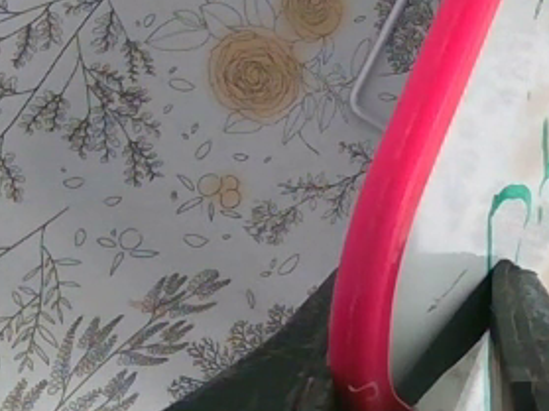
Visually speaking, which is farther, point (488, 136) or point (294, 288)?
point (294, 288)

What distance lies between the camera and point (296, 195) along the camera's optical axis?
35.7cm

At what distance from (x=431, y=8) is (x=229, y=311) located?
0.165 meters

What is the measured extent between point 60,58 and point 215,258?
0.096 meters

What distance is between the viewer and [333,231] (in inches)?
14.11

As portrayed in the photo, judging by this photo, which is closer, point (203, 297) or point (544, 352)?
point (544, 352)

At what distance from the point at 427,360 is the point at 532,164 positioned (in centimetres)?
4.7

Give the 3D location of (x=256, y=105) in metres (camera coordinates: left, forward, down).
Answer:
(0.006, 0.358, -0.042)

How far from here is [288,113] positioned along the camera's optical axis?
0.361 meters

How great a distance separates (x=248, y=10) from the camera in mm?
363

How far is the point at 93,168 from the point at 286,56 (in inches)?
3.58

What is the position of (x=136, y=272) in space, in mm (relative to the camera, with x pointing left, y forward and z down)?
(50, 337, 25)

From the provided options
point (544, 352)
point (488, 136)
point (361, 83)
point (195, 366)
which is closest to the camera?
point (544, 352)

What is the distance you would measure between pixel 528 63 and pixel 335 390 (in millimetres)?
61

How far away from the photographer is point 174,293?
339 mm

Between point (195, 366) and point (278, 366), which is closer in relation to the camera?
point (278, 366)

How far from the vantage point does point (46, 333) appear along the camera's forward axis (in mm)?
327

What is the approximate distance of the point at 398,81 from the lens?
0.375m

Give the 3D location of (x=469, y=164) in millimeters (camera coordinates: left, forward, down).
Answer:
(-26, 112, -6)

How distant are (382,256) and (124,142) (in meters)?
0.260

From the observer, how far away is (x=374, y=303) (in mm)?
95

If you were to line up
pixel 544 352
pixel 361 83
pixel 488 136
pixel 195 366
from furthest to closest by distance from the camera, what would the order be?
pixel 361 83
pixel 195 366
pixel 488 136
pixel 544 352

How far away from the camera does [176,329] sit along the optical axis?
33.7 centimetres
